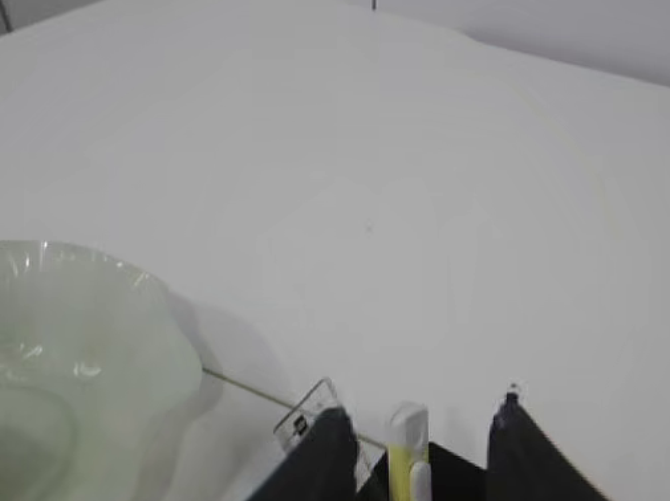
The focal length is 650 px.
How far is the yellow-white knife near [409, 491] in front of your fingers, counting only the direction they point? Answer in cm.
7.4 cm
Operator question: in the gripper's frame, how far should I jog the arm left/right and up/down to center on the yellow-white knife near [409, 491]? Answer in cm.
left by 0.2 cm, then down by 8.2 cm
